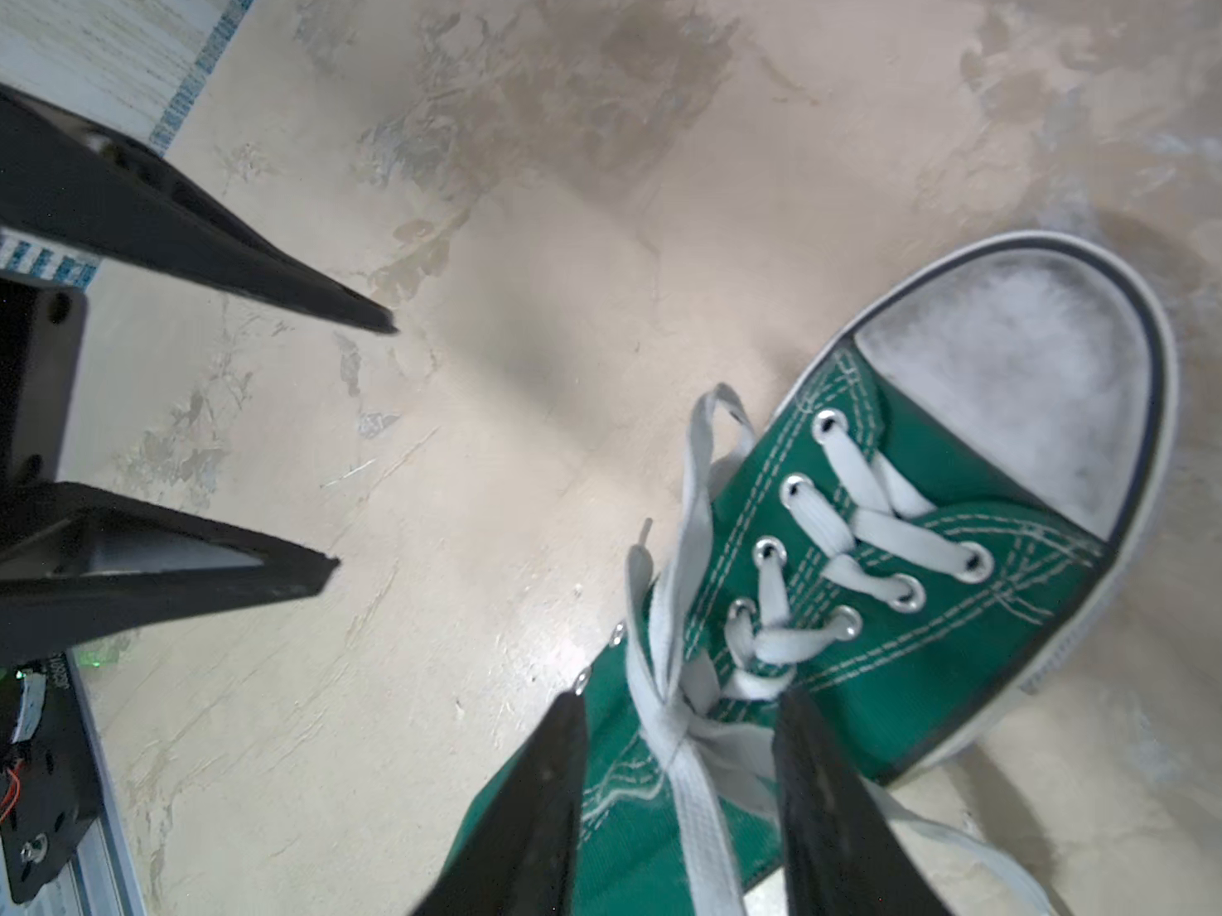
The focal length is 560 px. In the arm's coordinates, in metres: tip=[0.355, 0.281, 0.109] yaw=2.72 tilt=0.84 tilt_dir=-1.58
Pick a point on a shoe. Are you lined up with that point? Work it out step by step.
Shoe: pixel (907, 545)
Spot straight below the gripper: (749, 689)
Offset right in the picture ≈ 0.038 m
Offset up in the picture ≈ 0.031 m
Picture right, in the arm's axes = (cos(yaw), sin(yaw)) = (cos(2.72), sin(2.72)) = (-0.912, 0.409)
Picture up, in the arm's axes = (-sin(yaw), cos(yaw)) = (-0.409, -0.912)
Move = offset right · picture right + offset up · picture up = 0.038 · (-0.912, 0.409) + 0.031 · (-0.409, -0.912) = (-0.047, -0.013) m
Target = tip + move = (0.355, 0.281) + (-0.047, -0.013) = (0.308, 0.268) m
Distance to move = √((-0.047)² + (-0.013)²) = 0.049 m
Lined up (within 0.02 m)? 0.049 ≥ 0.02, so no
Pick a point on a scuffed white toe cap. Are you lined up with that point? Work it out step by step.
Scuffed white toe cap: pixel (1012, 344)
Spot straight below the gripper: (749, 689)
Offset right in the picture ≈ 0.066 m
Offset up in the picture ≈ 0.073 m
Picture right, in the arm's axes = (cos(yaw), sin(yaw)) = (cos(2.72), sin(2.72)) = (-0.912, 0.409)
Picture up, in the arm's axes = (-sin(yaw), cos(yaw)) = (-0.409, -0.912)
Move = offset right · picture right + offset up · picture up = 0.066 · (-0.912, 0.409) + 0.073 · (-0.409, -0.912) = (-0.090, -0.040) m
Target = tip + move = (0.355, 0.281) + (-0.090, -0.040) = (0.265, 0.241) m
Distance to move = √((-0.090)² + (-0.040)²) = 0.098 m
Lined up (within 0.02 m)? 0.098 ≥ 0.02, so no
